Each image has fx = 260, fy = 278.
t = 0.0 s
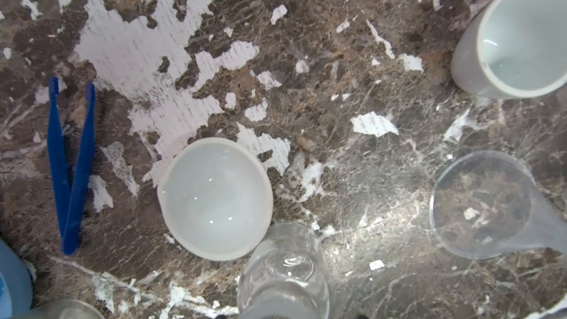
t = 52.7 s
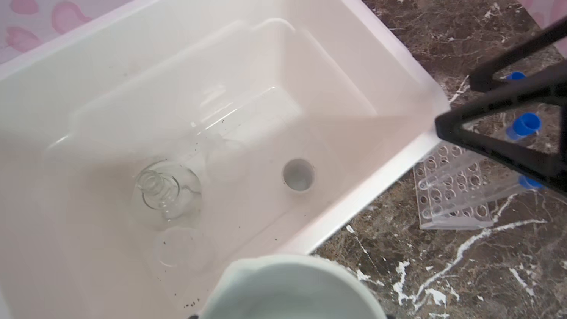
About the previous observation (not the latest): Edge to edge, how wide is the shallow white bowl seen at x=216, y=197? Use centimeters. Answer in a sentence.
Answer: Side to side, the width of the shallow white bowl seen at x=216, y=197 is about 6.5 cm.
